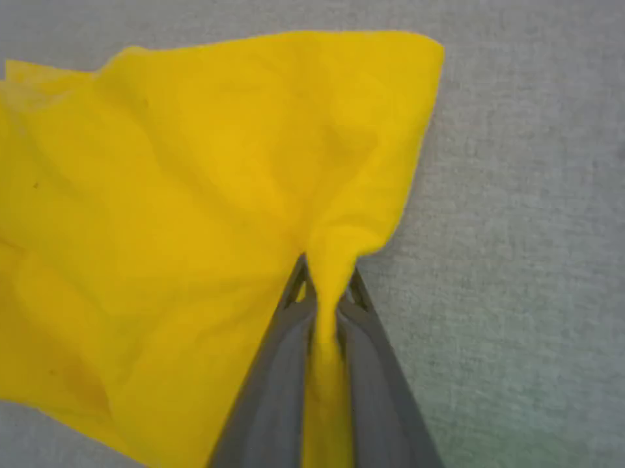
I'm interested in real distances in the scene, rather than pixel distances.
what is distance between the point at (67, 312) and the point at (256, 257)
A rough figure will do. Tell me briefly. 84 mm
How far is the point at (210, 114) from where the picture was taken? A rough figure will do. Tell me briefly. Looks like 116 mm.
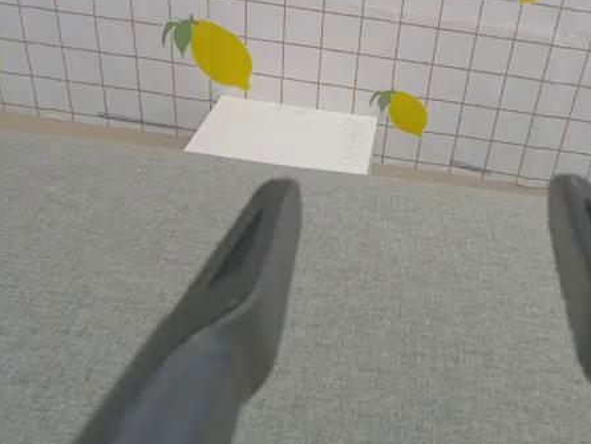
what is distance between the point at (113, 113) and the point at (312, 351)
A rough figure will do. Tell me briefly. 784 mm
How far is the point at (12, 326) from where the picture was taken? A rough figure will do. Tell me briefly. Looks like 281 mm.
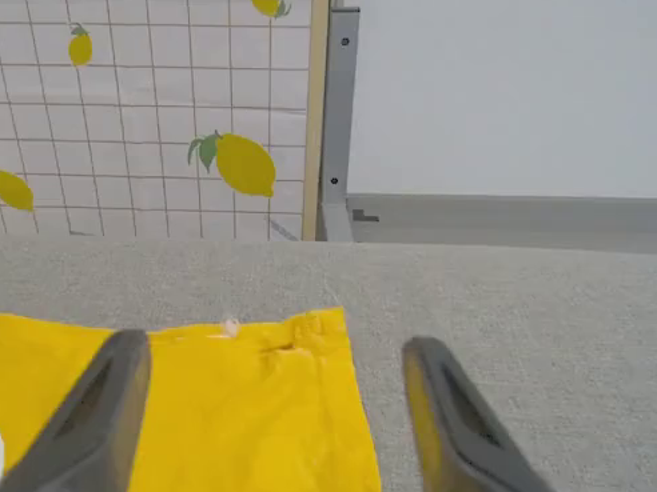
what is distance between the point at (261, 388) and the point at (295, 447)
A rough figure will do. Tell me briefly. 39 mm
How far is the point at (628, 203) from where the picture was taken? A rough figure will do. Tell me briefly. Looks like 1175 mm.
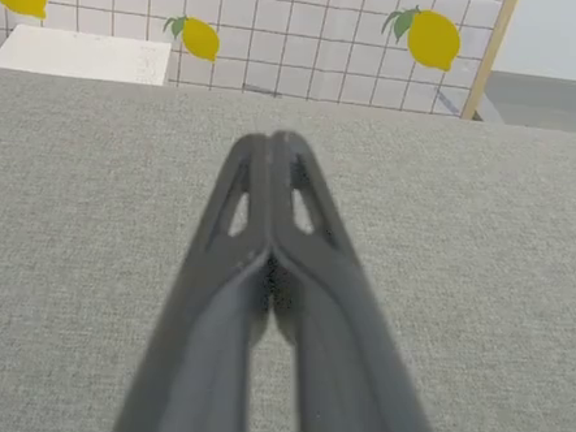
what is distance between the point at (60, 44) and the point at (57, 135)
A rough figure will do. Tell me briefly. 575 mm
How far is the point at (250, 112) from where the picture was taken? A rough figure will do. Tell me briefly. Looks like 389 mm.
